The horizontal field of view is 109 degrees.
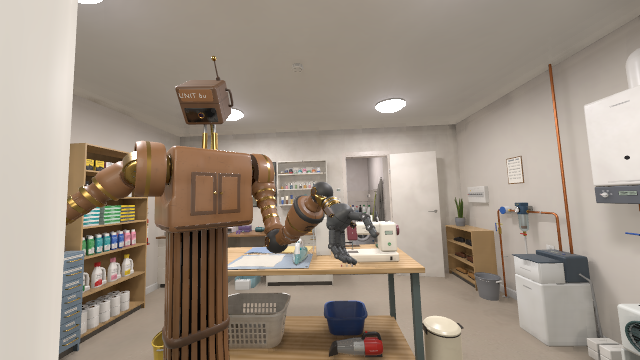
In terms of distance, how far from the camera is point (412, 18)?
158.6 centimetres

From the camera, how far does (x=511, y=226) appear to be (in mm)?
2857

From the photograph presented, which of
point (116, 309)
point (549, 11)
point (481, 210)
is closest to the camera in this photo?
point (549, 11)

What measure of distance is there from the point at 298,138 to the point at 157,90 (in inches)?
85.39

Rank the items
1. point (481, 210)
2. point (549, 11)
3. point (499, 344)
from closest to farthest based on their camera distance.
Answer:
point (549, 11) < point (499, 344) < point (481, 210)

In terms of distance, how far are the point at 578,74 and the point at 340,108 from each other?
2303mm

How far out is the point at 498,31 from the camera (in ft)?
5.716

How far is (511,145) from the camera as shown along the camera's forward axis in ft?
9.220

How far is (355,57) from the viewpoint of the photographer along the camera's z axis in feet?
6.590

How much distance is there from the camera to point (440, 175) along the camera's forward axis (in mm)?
3973

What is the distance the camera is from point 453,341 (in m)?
1.568

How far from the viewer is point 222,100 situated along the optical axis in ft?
3.180

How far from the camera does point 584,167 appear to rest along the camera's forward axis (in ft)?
6.604

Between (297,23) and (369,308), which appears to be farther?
(369,308)

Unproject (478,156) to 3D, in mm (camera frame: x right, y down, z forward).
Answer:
(2383, -353, 3441)

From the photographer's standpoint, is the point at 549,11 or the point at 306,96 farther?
the point at 306,96

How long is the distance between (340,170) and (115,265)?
10.752 ft

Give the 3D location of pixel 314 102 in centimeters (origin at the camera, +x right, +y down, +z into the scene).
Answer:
(-7.0, -99.0, 292.3)

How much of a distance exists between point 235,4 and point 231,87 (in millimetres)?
1129

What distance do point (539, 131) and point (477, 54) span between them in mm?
1183

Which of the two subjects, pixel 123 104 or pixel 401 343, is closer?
pixel 401 343

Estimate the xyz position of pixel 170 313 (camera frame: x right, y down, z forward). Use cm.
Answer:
(-62.6, 55.9, 95.8)

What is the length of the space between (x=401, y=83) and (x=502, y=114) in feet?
5.020
